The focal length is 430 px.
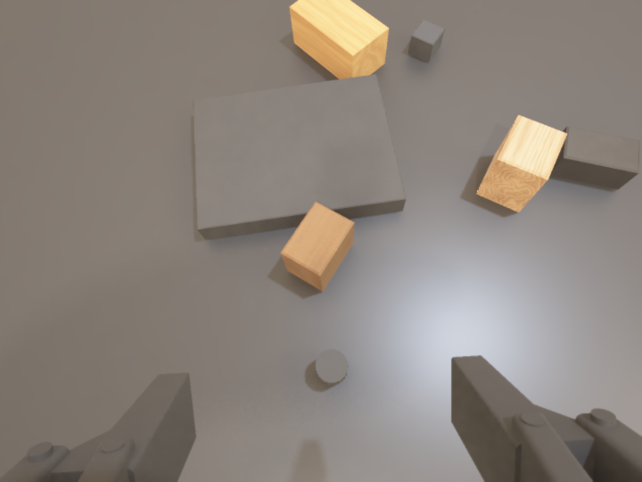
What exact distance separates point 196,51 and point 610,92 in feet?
1.20

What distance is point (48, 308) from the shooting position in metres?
0.32

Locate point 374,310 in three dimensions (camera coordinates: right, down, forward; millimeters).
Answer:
(38, 49, 303)

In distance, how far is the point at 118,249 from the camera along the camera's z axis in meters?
0.33

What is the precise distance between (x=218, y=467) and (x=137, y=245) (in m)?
0.17

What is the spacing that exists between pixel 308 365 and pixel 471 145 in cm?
21.5

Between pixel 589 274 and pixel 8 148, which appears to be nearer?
pixel 589 274

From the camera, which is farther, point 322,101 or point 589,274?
point 322,101

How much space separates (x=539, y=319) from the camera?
29.5cm

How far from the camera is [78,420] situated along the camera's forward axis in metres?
0.28

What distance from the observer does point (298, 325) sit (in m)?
0.30

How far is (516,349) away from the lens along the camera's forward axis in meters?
0.29

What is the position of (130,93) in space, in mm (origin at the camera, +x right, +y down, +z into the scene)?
(-171, -133, 385)

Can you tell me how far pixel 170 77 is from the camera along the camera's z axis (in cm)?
38.9

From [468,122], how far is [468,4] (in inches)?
5.28

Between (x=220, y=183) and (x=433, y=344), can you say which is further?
(x=220, y=183)

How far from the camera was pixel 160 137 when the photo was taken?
36.6cm
